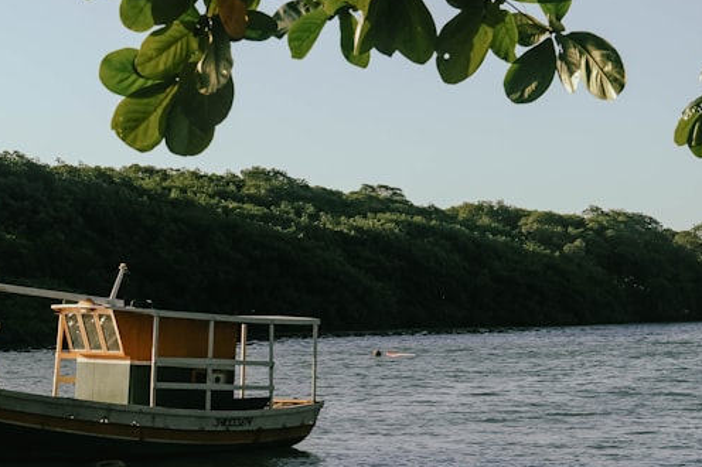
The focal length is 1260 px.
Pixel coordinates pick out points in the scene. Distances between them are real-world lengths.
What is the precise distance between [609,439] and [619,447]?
1974 millimetres

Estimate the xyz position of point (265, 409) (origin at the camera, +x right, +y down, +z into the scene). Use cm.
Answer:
(-211, 433, 3077)

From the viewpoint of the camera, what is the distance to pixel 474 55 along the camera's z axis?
2.47m

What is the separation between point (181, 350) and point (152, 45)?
27.0 metres

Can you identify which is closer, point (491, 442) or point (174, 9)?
point (174, 9)

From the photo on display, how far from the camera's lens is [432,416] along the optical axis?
4169 centimetres

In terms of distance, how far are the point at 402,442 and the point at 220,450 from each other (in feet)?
21.1

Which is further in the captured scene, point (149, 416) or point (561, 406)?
point (561, 406)

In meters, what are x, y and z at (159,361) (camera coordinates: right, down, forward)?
(-4.37, 2.92, 28.58)

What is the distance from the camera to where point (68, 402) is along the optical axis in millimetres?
27930

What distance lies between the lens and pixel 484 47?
2.47 m

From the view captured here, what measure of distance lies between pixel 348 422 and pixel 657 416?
1024 cm

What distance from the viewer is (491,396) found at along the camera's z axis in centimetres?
4953

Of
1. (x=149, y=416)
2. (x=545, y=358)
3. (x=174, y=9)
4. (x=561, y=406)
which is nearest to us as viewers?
(x=174, y=9)

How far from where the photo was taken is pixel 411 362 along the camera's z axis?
72725 millimetres

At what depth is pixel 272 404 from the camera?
105 ft

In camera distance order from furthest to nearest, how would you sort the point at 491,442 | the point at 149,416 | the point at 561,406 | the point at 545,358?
the point at 545,358 → the point at 561,406 → the point at 491,442 → the point at 149,416

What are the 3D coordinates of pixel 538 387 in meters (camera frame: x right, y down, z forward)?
(8.19, 6.71, 54.71)

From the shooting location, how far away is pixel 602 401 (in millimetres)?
47595

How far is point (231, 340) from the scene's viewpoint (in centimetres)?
2987

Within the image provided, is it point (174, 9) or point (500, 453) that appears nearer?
point (174, 9)

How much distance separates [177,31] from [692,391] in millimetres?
52304

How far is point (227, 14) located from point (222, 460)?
94.7ft
